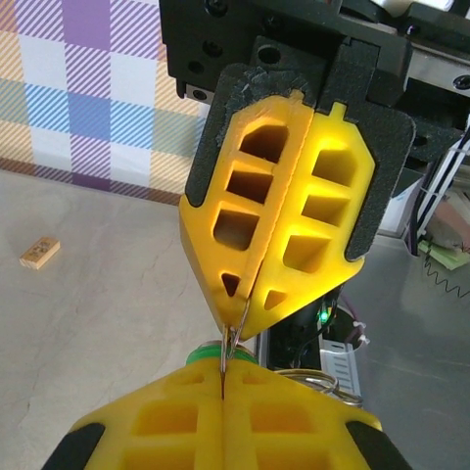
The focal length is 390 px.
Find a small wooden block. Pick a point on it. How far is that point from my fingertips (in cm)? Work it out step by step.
Where the fingertips would meet: at (222, 381), depth ≈ 9.3 cm
Small wooden block: at (39, 254), depth ≈ 58.2 cm
Ahead = object depth - fingertip depth = 58.2 - 9.3 = 48.9 cm
Right of the fingertips ≈ -27.4 cm
Down from the fingertips ≈ -0.8 cm
Distance = √(ahead² + right² + down²) = √(48.9² + (-27.4)² + (-0.8)²) = 56.1 cm
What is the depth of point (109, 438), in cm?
6.1
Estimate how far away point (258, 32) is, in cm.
10.6
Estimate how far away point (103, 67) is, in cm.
72.2
